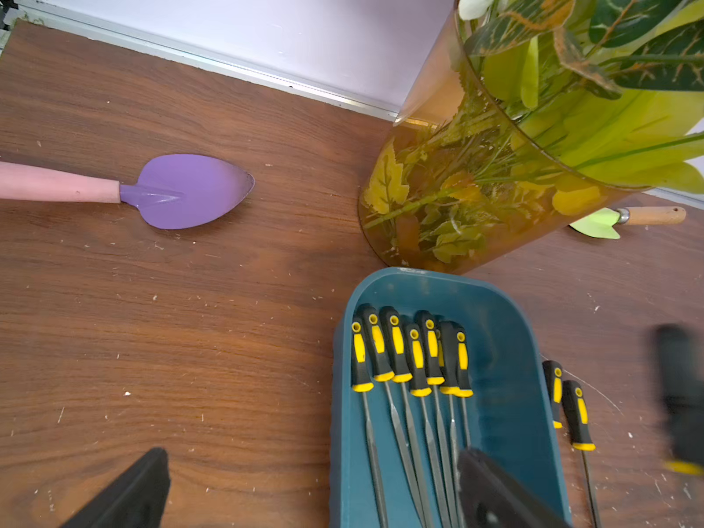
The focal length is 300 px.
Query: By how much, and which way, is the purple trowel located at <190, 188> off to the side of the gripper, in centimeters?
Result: Left by 11.1 cm
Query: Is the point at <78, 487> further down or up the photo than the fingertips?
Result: Down
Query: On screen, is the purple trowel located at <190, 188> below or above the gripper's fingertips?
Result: Above
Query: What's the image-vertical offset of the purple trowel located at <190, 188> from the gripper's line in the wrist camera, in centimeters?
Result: Up by 3.8 cm
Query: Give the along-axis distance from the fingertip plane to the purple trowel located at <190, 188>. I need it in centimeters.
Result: Around 22.4 cm
